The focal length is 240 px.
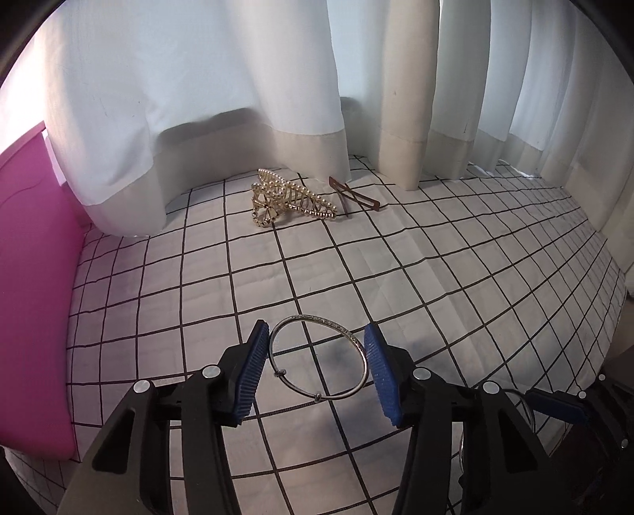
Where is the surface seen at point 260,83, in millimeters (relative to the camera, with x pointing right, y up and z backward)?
(-57, 188, -194)

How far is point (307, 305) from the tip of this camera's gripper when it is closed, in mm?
53

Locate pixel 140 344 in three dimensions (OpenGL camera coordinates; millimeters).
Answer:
(-145, -65, -156)

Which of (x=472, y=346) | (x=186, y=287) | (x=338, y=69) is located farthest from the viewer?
(x=338, y=69)

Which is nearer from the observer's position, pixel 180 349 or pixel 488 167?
pixel 180 349

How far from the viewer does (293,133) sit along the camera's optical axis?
0.746 ft

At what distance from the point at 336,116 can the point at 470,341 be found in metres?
0.239

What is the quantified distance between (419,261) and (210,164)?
272 mm

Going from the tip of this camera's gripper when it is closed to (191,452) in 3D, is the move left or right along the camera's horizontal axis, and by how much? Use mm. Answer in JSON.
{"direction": "left", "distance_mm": 32}

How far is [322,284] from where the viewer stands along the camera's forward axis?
0.194 m

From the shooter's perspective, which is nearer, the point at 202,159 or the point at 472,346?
the point at 472,346

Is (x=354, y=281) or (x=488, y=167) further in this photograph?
(x=488, y=167)

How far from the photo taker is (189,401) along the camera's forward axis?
0.203ft

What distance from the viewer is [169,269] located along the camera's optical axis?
202mm

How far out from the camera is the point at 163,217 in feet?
0.779

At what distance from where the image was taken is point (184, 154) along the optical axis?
0.251 meters

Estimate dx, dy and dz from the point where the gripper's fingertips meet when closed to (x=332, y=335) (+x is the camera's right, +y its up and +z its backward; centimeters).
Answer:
(1.2, -1.4, -3.8)

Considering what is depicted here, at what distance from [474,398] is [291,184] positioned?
225mm

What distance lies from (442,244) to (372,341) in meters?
0.165

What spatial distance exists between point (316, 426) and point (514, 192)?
1.474 feet

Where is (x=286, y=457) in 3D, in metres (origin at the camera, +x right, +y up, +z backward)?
(-0.018, -0.118, -0.115)

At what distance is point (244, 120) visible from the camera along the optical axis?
24.9 centimetres

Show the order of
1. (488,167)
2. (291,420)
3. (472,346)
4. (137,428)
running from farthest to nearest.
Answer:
1. (488,167)
2. (472,346)
3. (291,420)
4. (137,428)

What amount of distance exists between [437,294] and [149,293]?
25.6 centimetres

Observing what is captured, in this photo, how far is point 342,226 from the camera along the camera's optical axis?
23.4cm

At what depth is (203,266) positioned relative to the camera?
205mm

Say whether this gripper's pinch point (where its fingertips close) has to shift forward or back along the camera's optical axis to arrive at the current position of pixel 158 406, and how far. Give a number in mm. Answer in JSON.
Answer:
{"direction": "back", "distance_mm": 69}
